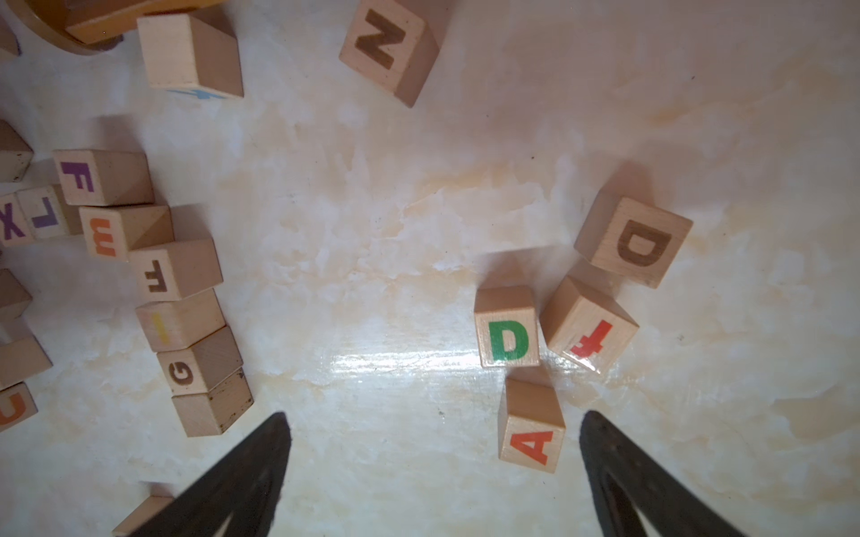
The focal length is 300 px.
> If the cube near (631, 237) were knocked straight sideways toward the closer of the photo's left and right edges, which edge would it head for, left or right?
right
> To get the orange-lettered block near (121, 230) closer to the gripper, should someone slide it left or right in the camera image?
right
> Viewed from the camera, which direction does the orange-lettered block near (121, 230) move if it trades places with the cube near (631, 237): right or left?
right
